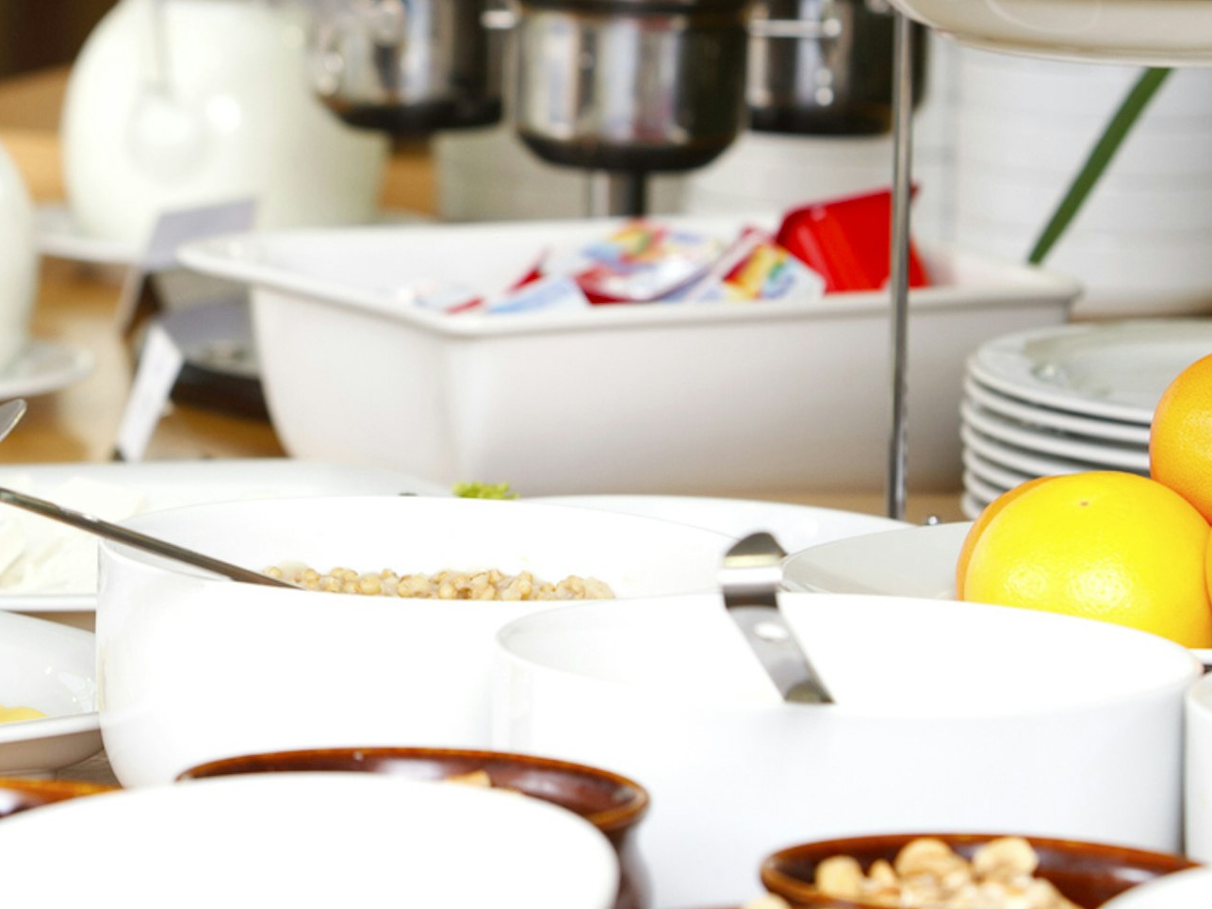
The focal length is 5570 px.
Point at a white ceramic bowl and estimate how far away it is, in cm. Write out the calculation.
Position in the image: (597, 368)
Edge pixels: (185, 259), (1061, 318)
Span in pixels = √((1061 - 185)² + (318 - 259)²) = 878 px
True span ≈ 35.8 cm
Distance = focal length · true span / span in pixels = 5570 · 35.8 / 878 = 227.1 cm
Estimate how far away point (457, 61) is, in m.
2.596
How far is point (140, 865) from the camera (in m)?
1.564
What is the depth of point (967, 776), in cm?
158.3
